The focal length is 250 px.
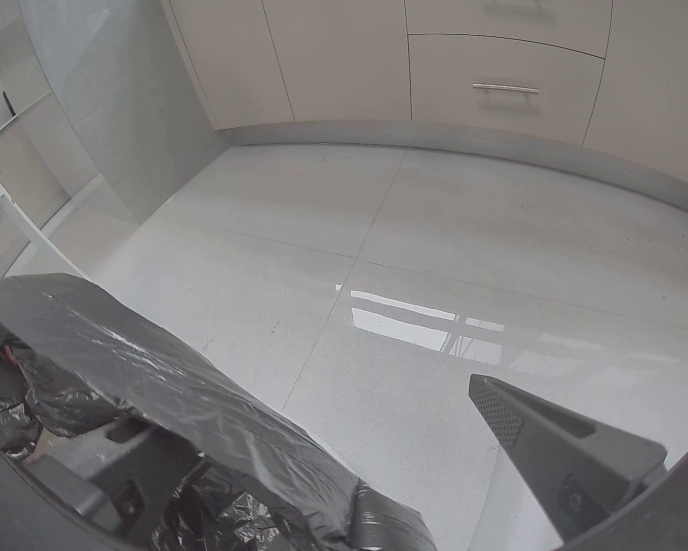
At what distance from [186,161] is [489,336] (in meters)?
1.072

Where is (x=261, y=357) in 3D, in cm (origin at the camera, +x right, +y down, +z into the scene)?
(-13.4, 13.5, 39.2)

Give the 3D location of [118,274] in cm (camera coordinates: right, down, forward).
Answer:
(-66.0, 1.1, 58.9)

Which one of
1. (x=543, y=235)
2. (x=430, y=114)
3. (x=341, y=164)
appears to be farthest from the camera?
(x=341, y=164)

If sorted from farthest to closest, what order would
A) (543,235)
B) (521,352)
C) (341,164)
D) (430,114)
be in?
(341,164) → (430,114) → (543,235) → (521,352)

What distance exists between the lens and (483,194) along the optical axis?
532 millimetres

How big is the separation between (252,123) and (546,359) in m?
1.034

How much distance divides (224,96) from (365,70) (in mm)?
539

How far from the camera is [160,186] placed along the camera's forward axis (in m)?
0.740

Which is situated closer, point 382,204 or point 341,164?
point 382,204

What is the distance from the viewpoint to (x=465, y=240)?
463mm

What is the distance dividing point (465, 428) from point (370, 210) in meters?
0.455

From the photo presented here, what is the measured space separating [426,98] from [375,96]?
0.443 feet

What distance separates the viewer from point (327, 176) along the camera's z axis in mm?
678

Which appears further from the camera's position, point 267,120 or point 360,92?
point 267,120

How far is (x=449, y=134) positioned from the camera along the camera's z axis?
604 mm

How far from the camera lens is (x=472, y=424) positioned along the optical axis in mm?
283

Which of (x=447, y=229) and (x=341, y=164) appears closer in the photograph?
(x=447, y=229)

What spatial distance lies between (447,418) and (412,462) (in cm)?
7.2

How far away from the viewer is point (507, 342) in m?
0.334

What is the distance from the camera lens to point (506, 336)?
340mm

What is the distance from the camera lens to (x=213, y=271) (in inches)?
20.80

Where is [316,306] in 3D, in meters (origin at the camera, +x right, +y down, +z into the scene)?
(-0.046, 0.053, 0.434)
